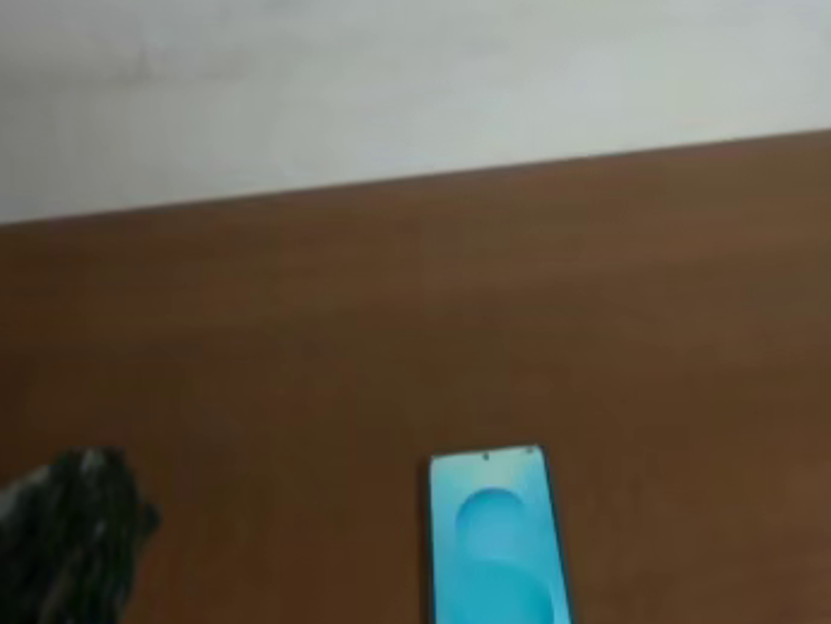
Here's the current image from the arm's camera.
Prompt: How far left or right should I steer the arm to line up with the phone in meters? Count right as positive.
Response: -0.007

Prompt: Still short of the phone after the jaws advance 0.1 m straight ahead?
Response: yes

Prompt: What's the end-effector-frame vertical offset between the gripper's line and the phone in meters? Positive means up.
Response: -0.272

